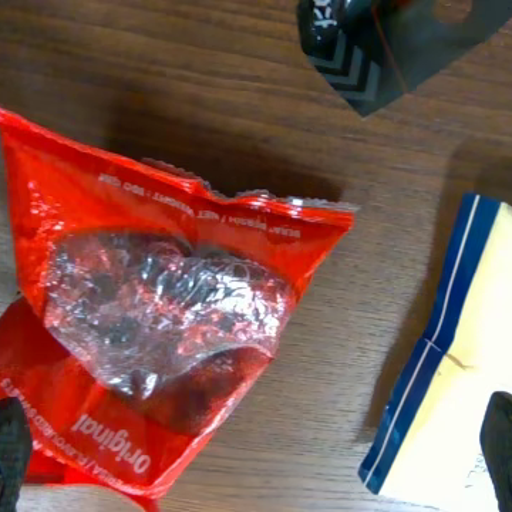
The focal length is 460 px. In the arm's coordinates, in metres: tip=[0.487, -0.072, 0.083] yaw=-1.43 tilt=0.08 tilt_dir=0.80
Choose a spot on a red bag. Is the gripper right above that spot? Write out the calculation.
Red bag: pixel (167, 268)
Going straight down, the gripper lands at: (264, 293)
Offset right in the image ≈ -0.029 m
Offset up in the image ≈ 0.011 m
Image right, in the arm's axes = (cos(yaw), sin(yaw)) = (cos(-1.43), sin(-1.43)) = (0.140, -0.990)
Image up, in the arm's axes = (-sin(yaw), cos(yaw)) = (0.990, 0.140)
Move = offset right * image right + offset up * image up = -0.029 * (0.140, -0.990) + 0.011 * (0.990, 0.140) = (0.007, 0.030) m
Target = tip + move = (0.487, -0.072) + (0.007, 0.030) = (0.494, -0.042) m
Length of the move = sqrt(0.007^2 + 0.030^2) = 0.031 m
Lined up (within 0.02 m)? 0.031 >= 0.02, so no
